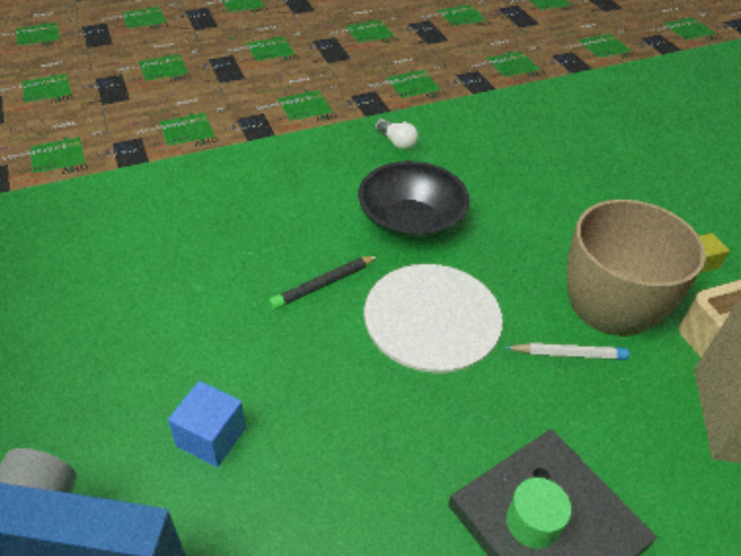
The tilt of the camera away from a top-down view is 43 deg.
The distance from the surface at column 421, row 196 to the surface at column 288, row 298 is 166 millimetres.
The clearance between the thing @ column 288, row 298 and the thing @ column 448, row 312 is 18 millimetres.
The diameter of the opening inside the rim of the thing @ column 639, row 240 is 83 millimetres.
